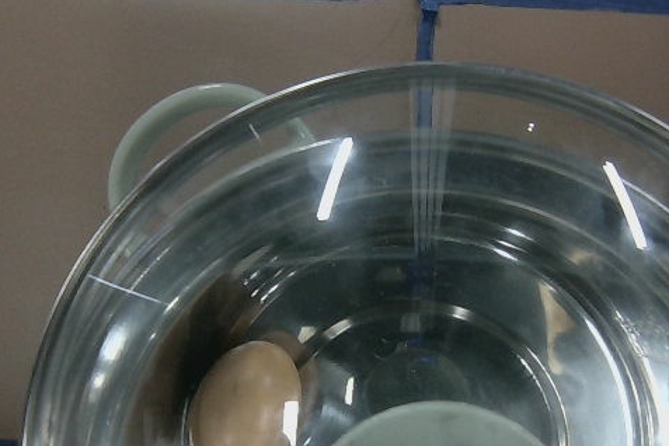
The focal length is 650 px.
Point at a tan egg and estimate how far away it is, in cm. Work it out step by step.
Position in the image: (237, 410)
Edges: (202, 383), (287, 440)
Apparent size = √((287 - 202)² + (440 - 383)²) = 102 px
True size ≈ 4.1 cm
Distance = focal length × true size / apparent size = 650 × 4.1 / 102 = 26.1 cm
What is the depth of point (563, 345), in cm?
26.7
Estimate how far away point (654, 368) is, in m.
0.24
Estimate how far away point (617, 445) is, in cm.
26.9
